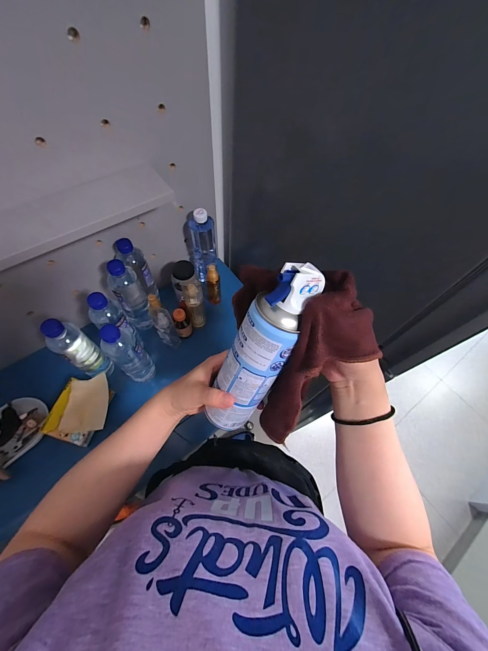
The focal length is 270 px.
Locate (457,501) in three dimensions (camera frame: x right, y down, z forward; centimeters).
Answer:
(106.3, 87.4, 132.4)

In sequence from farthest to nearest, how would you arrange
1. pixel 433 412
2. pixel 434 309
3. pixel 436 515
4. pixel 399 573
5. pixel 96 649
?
1. pixel 433 412
2. pixel 436 515
3. pixel 434 309
4. pixel 399 573
5. pixel 96 649

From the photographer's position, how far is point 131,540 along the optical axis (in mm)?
223

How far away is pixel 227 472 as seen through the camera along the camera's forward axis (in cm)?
40.6

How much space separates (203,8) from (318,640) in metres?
0.73

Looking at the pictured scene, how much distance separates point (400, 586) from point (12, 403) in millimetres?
770

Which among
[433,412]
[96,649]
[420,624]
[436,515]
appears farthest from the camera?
[433,412]

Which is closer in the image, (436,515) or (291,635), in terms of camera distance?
(291,635)

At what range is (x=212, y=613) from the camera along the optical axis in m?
0.17

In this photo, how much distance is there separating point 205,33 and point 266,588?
71.0 cm

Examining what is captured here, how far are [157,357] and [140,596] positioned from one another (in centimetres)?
55.6

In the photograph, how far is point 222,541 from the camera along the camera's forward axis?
9.09 inches

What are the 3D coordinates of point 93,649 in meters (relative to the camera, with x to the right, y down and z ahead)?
(-0.090, 0.194, 0.159)

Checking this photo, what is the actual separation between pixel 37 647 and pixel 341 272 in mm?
354

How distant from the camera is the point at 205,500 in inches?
11.43

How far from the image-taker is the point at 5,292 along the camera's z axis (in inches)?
21.25

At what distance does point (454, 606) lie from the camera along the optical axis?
0.22 m

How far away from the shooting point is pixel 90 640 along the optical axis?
16.4 centimetres

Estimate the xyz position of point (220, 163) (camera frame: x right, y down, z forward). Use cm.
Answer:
(-5.7, -39.3, 64.9)

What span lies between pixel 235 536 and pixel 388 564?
17.5 centimetres

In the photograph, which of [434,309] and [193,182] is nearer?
[434,309]

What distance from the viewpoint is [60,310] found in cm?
64.7

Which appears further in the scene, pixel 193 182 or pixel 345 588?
pixel 193 182
